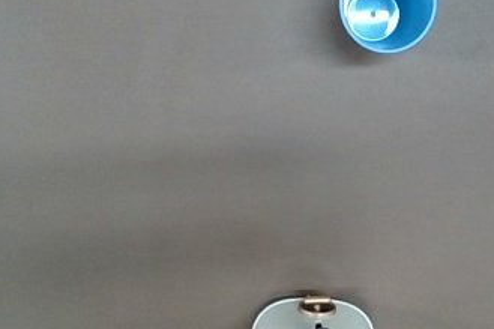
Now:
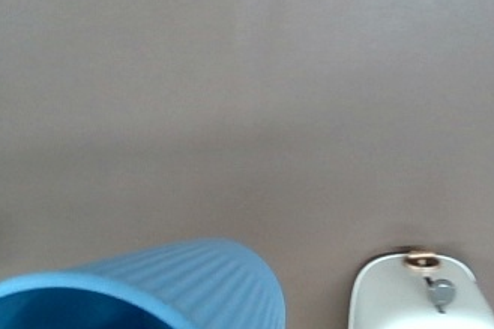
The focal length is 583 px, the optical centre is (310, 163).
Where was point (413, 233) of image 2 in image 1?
[313, 276]
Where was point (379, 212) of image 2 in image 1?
[279, 255]
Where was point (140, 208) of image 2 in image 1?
[34, 242]
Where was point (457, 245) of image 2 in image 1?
[358, 290]
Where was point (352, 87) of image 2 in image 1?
[253, 128]
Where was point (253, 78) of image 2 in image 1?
[154, 115]
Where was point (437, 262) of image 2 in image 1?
[333, 307]
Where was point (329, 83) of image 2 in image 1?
[231, 123]
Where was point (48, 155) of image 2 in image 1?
out of view
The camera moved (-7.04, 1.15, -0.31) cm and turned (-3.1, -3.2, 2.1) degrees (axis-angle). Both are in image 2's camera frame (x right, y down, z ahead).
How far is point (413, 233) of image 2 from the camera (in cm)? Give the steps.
Match in image 1: (313, 276)
Lens distortion: small
Corrected for the turn = (313, 276) rotated by (3.1, 3.2, -2.1) degrees = (349, 243)
Parallax in x = 349 - 413 = -64 px
Pixels from centre = 349 - 310 = 39 px
Depth = (focal length * move right - pixels from centre * move ahead) / parallax = (583 * (-7.04) - 39 * (-0.31)) / (-64) = (-4104.32 - (-12.09)) / (-64) = -4092.23 / (-64) = 63.9 cm
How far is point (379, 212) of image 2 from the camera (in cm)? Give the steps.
Match in image 1: (279, 255)
Lens distortion: small
Corrected for the turn = (279, 255) rotated by (3.1, 3.2, -2.1) degrees = (314, 223)
Parallax in x = 314 - 379 = -65 px
Pixels from centre = 314 - 310 = 4 px
Depth = (focal length * move right - pixels from centre * move ahead) / parallax = (583 * (-7.04) - 4 * (-0.31)) / (-65) = (-4104.32 - (-1.24)) / (-65) = -4103.08 / (-65) = 63.1 cm
